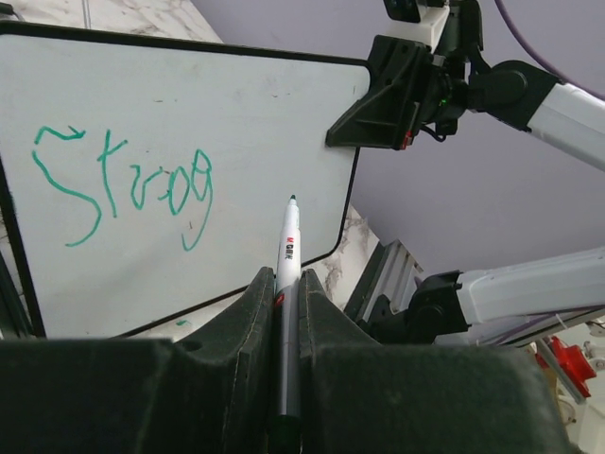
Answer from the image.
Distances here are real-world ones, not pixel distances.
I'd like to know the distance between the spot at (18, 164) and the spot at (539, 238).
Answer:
approximately 0.782 m
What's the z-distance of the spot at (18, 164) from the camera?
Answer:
approximately 0.191 m
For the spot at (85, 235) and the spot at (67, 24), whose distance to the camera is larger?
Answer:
the spot at (67, 24)
